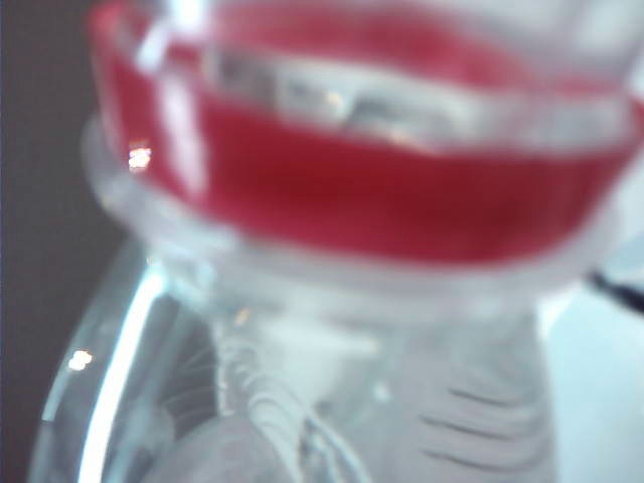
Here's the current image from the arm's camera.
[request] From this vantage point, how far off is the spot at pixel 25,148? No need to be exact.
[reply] 38 cm
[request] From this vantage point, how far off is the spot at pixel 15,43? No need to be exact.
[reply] 37 cm
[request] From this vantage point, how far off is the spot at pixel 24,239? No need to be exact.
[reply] 38 cm
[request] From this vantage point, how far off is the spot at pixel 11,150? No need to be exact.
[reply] 38 cm
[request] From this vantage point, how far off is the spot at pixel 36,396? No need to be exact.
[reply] 38 cm
